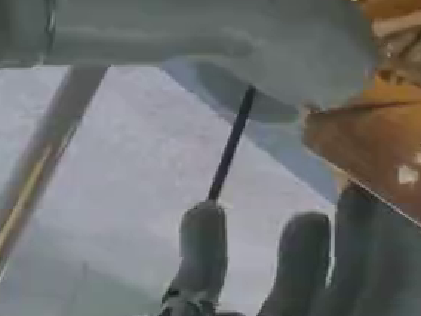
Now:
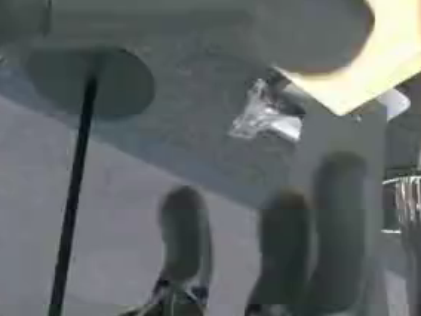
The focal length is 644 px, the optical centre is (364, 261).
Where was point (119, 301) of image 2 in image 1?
hidden
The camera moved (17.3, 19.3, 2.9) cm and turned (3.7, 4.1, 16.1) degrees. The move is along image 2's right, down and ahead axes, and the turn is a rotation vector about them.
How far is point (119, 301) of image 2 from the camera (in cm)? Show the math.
Same point in image 1: hidden, so can't triangulate
Estimated depth ≈ 239.7 cm
